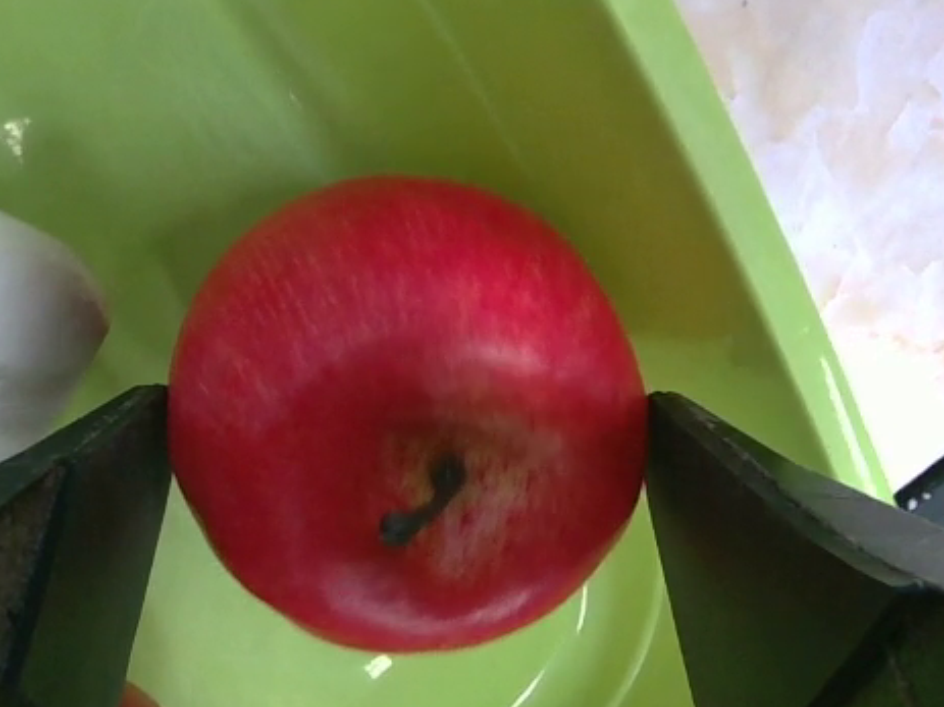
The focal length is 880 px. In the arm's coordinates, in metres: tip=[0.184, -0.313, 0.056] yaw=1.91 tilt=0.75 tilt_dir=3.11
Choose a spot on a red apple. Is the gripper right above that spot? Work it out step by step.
Red apple: pixel (410, 343)
Going straight down, the gripper lands at: (401, 415)
Gap right in the image: about -0.008 m
Gap up in the image: about 0.020 m
Image right, in the arm's axes = (cos(yaw), sin(yaw)) = (cos(1.91), sin(1.91)) = (-0.333, 0.943)
Image up, in the arm's axes = (-sin(yaw), cos(yaw)) = (-0.943, -0.333)
Move = gap right * image right + gap up * image up = -0.008 * (-0.333, 0.943) + 0.020 * (-0.943, -0.333) = (-0.016, -0.014) m
Goal = tip + move = (0.184, -0.313) + (-0.016, -0.014) = (0.168, -0.327) m
Distance to move = sqrt((-0.016)^2 + (-0.014)^2) = 0.021 m
Lined up (within 0.02 m)? 0.021 >= 0.02, so no
